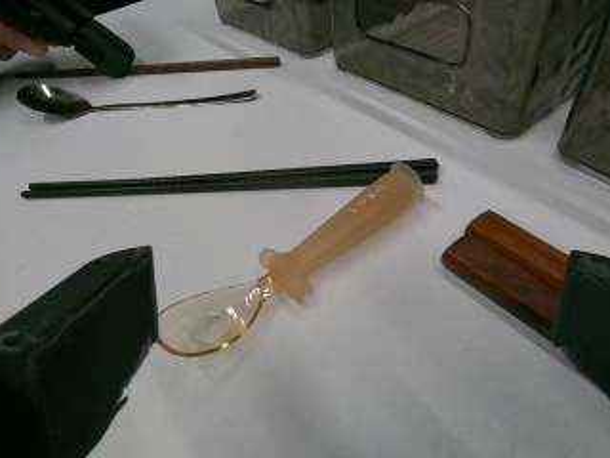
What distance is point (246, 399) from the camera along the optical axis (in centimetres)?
14.4

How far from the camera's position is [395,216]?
0.185 meters

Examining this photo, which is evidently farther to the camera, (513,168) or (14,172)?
(14,172)

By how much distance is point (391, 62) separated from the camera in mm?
253

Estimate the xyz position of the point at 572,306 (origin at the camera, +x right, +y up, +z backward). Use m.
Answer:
(0.052, -0.015, -0.079)

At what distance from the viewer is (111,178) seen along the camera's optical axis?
0.825 feet

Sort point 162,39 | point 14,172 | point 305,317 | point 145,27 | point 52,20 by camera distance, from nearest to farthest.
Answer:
1. point 305,317
2. point 14,172
3. point 52,20
4. point 162,39
5. point 145,27

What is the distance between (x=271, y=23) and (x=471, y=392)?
1.016 feet

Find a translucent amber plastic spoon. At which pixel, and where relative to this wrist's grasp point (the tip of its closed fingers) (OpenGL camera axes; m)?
(290, 277), offset (-0.017, -0.013, -0.058)

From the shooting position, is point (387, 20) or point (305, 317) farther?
point (387, 20)

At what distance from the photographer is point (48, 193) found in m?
0.246

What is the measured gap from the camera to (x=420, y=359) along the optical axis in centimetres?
14.3

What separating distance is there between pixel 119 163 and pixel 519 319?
0.237 m

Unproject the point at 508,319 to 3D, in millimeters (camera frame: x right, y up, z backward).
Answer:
(73, -33, -148)

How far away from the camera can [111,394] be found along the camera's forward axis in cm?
7.2

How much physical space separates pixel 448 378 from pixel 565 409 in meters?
0.034

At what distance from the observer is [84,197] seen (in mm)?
243

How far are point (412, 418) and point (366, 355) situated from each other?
2.6 centimetres
